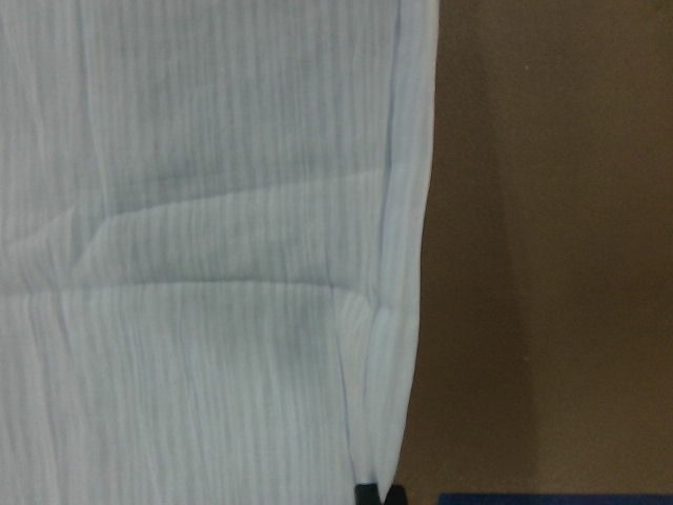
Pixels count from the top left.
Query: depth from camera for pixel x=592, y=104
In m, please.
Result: 0.169 m.
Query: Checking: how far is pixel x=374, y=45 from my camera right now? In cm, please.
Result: 17.2 cm.
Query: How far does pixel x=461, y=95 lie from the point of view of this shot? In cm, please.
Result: 17.1 cm.
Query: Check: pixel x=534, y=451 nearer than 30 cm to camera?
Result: Yes.
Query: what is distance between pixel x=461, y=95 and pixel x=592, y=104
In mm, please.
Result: 45 mm.
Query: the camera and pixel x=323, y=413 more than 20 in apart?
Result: No.
